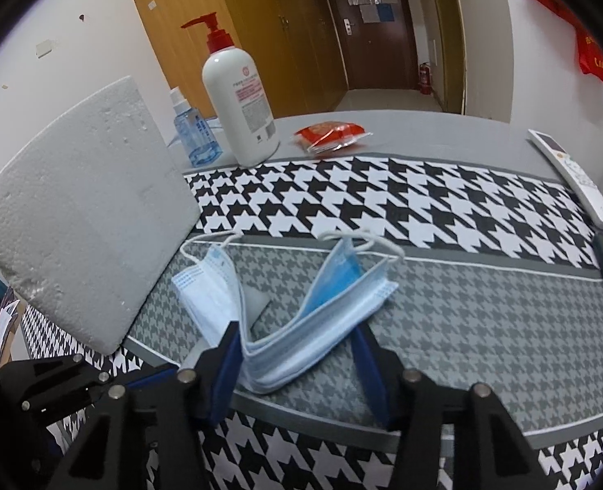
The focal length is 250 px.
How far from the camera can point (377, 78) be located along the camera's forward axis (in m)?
2.86

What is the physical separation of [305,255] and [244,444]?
0.13m

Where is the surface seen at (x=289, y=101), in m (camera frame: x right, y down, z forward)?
(-0.081, -0.994, 1.531)

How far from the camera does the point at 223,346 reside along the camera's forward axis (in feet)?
0.31

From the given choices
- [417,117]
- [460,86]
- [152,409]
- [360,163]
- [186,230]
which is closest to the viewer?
[152,409]

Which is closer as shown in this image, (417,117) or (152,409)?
(152,409)

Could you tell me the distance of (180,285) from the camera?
0.14 metres

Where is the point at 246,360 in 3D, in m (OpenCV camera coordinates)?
(-0.025, 0.052, 0.103)

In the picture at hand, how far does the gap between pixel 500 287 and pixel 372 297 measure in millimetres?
87

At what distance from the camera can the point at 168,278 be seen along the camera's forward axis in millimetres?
193

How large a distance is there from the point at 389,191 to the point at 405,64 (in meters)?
3.64

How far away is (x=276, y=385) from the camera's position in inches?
4.30

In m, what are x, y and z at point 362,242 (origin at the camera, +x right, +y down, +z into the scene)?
(0.042, -0.002, 0.168)

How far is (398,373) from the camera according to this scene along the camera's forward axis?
75 mm

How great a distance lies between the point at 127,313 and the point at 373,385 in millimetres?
187

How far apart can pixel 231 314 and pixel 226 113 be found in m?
0.21

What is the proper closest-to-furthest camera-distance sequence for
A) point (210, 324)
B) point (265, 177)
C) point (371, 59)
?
1. point (210, 324)
2. point (265, 177)
3. point (371, 59)

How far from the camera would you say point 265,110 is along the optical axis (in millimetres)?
269

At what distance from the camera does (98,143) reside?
12.0 centimetres

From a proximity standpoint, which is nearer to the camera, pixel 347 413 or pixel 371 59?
pixel 347 413

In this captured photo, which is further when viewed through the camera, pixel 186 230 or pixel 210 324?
pixel 186 230

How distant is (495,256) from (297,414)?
0.16 metres

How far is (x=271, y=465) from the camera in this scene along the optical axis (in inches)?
3.38
